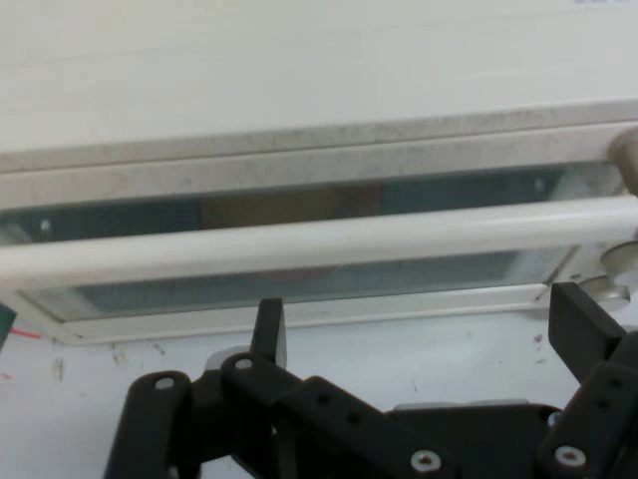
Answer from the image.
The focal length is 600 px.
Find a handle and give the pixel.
(319, 245)

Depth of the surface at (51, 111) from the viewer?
About 28.8 centimeters

